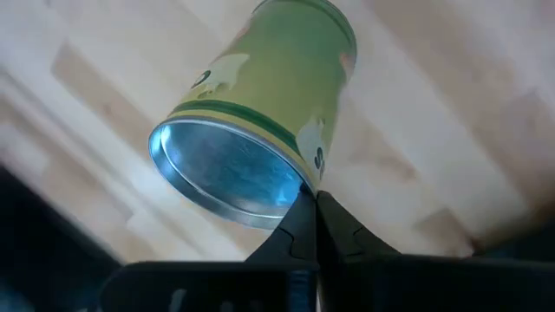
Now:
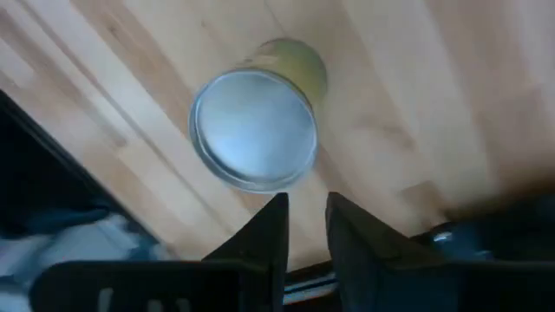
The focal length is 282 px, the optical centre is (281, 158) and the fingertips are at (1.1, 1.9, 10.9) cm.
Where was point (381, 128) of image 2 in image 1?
[377, 162]
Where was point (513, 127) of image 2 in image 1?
[516, 136]
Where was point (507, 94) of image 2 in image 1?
[497, 104]
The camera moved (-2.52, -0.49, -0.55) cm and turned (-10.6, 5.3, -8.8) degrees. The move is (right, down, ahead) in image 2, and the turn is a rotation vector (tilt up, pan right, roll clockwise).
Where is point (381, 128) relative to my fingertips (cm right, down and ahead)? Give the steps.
In image 1: (377, 162)
Lens distortion: small
With the camera's turn undone = (377, 162) rotated by (10.6, -5.3, 8.8) degrees = (352, 123)
Parallax in x = 352 - 381 = -29 px
Pixels from centre = 352 - 281 = 71 px
Depth = (focal length * move right - pixels from centre * move ahead) / parallax = (282 * (-2.52) - 71 * (-0.55)) / (-29) = (-710.64 - (-39.05)) / (-29) = -671.59 / (-29) = 23.2 cm
Right of the camera = (x - centre x) * depth / focal length = (381 - 281) * 23.2 / 282 = 8.2 cm
Down from the camera = (y - centre y) * depth / focal length = (128 - 158) * 23.2 / 282 = -2.5 cm
From the fingertips = (right, down, depth) - fingertips = (8.2, -2.5, 23.2) - (1.1, 1.9, 10.9) = (7.1, -4.4, 12.3) cm
Between the fingers? no
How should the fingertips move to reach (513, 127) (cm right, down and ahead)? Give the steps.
In image 1: (516, 136)
Lens distortion: small
With the camera's turn undone = (516, 136) rotated by (10.6, -5.3, 8.8) degrees = (483, 119)
Parallax in x = 483 - 513 = -30 px
Pixels from centre = 483 - 281 = 202 px
Depth = (focal length * move right - pixels from centre * move ahead) / parallax = (282 * (-2.52) - 202 * (-0.55)) / (-30) = (-710.64 - (-111.1)) / (-30) = -599.54 / (-30) = 20.0 cm
Right of the camera ≈ 16.7 cm
Down from the camera ≈ -2.2 cm
From the fingertips = (right, down, depth) - fingertips = (16.7, -2.2, 20.0) - (1.1, 1.9, 10.9) = (15.6, -4.1, 9.1) cm
Between the fingers? no
